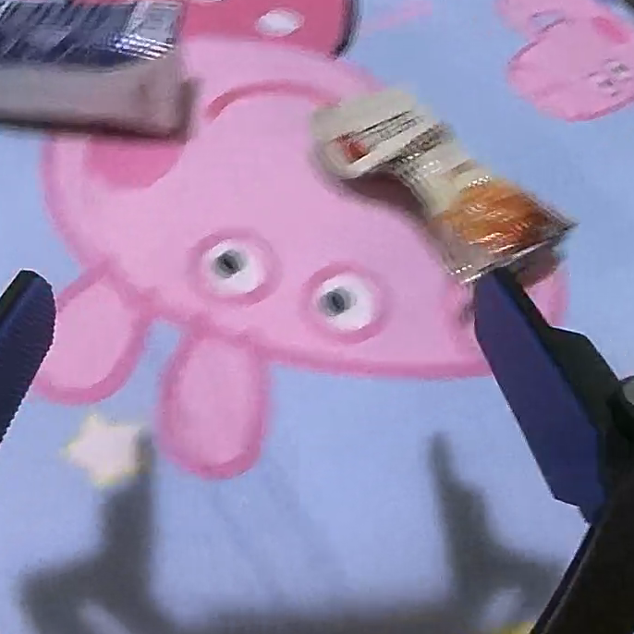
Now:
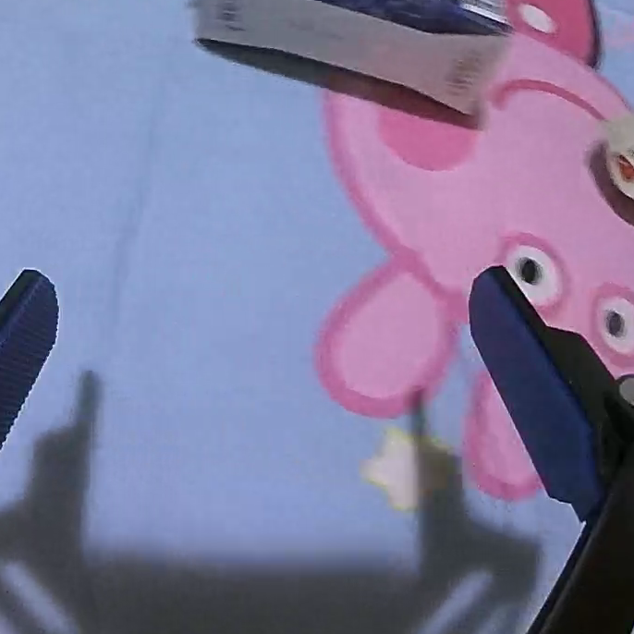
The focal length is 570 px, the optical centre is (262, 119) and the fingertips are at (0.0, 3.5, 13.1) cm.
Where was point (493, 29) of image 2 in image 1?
[151, 54]
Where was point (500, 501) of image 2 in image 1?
[203, 477]
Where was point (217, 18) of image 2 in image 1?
out of view
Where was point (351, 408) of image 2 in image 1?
[56, 400]
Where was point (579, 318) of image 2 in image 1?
[290, 301]
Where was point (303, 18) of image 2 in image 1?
[6, 83]
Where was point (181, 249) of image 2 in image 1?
out of view
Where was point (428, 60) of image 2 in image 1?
[113, 93]
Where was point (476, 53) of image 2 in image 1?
[144, 78]
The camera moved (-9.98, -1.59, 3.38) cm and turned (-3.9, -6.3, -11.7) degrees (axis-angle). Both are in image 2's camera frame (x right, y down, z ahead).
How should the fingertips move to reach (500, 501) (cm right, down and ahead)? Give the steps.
Match in image 1: (203, 477)
Lens distortion: too large to triangulate
Depth by eye ~ 13.7 cm
Right of the camera ~ 7.5 cm
Down from the camera ~ 12.0 cm
From the fingertips = (right, down, depth) - fingertips = (7.5, 12.0, 13.7) - (0.0, 3.5, 13.1) = (7.5, 8.5, 0.6) cm
Would the fingertips close on that exact spot? no
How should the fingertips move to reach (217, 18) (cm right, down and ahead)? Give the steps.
Match in image 1: out of view, so can't triangulate
Depth by eye ~ 23.0 cm
Right of the camera = (x - centre x) * depth / focal length = (217 - 262) * 23.0 / 570 = -1.8 cm
Down from the camera = (y - centre y) * depth / focal length = (18 - 119) * 23.0 / 570 = -4.1 cm
From the fingertips = (right, down, depth) - fingertips = (-1.8, -4.1, 23.0) - (0.0, 3.5, 13.1) = (-1.8, -7.6, 9.9) cm
Would the fingertips close on that exact spot? no
